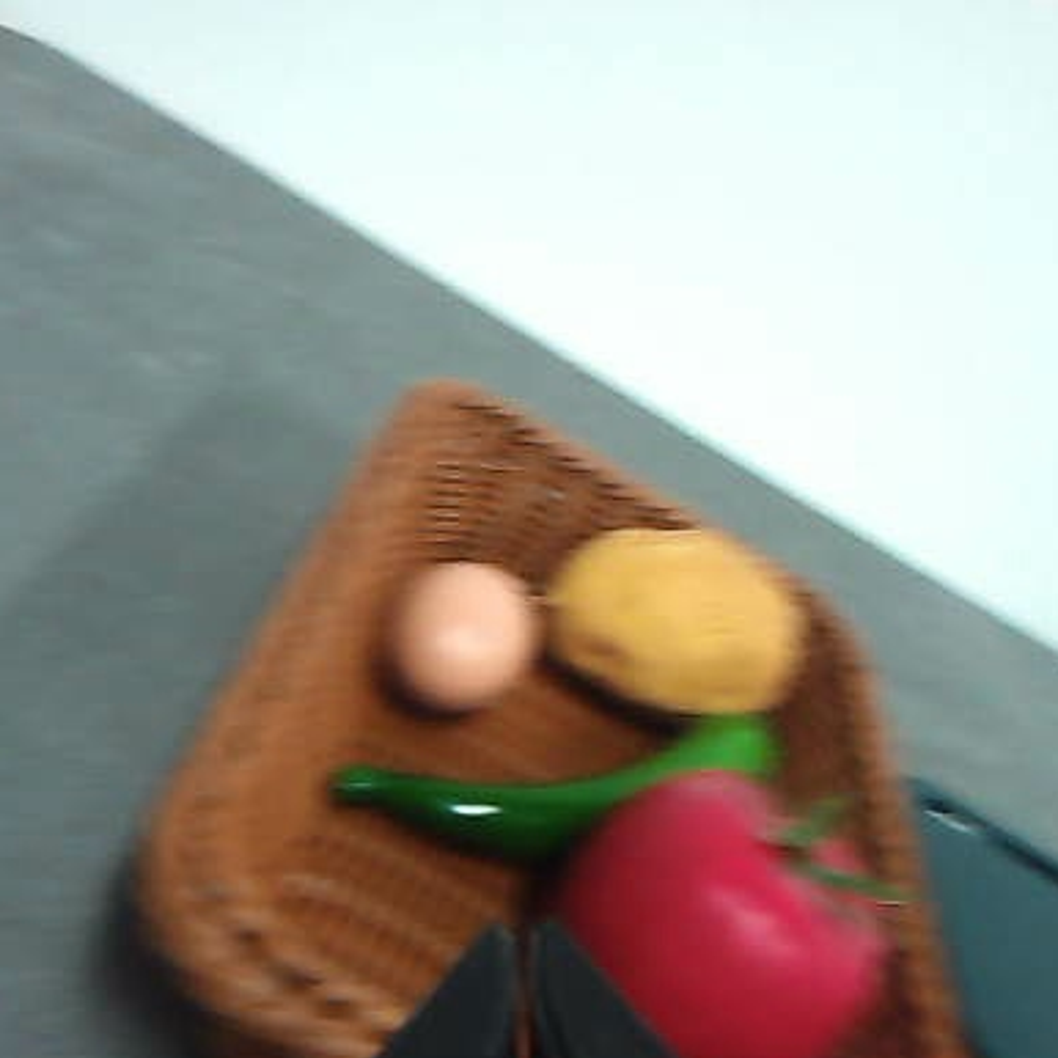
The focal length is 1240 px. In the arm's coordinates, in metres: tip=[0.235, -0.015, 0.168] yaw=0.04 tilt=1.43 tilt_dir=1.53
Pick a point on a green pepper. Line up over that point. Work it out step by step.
Green pepper: pixel (545, 803)
Where the gripper would land: below the image
Offset right in the image ≈ 0.061 m
Offset up in the image ≈ 0.183 m
Image right, in the arm's axes = (cos(yaw), sin(yaw)) = (cos(0.04), sin(0.04)) = (0.999, 0.040)
Image up, in the arm's axes = (-sin(yaw), cos(yaw)) = (-0.040, 0.999)
Move = offset right × image right + offset up × image up = 0.061 × (0.999, 0.040) + 0.183 × (-0.040, 0.999) = (0.054, 0.185) m
Goal = tip + move = (0.235, -0.015) + (0.054, 0.185) = (0.289, 0.170) m
Length of the move = √(0.054² + 0.185²) = 0.193 m
Lined up already (within 0.02 m)? 0.193 ≥ 0.02, so no
